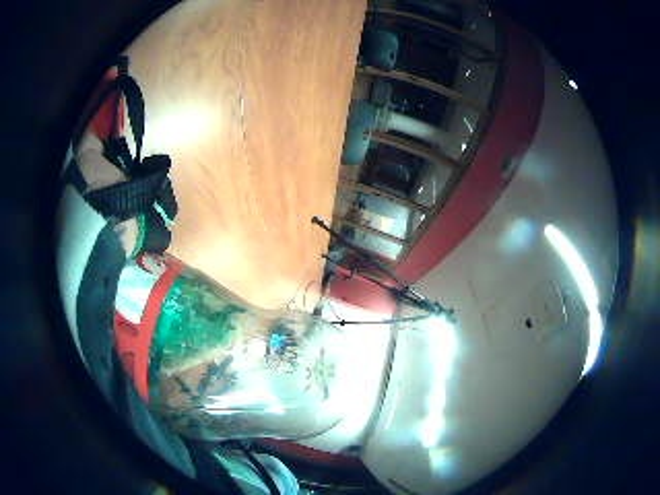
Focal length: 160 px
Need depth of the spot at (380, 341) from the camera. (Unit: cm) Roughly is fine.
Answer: About 155 cm
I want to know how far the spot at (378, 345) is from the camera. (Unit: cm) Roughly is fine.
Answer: About 153 cm
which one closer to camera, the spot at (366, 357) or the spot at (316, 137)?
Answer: The spot at (316, 137)
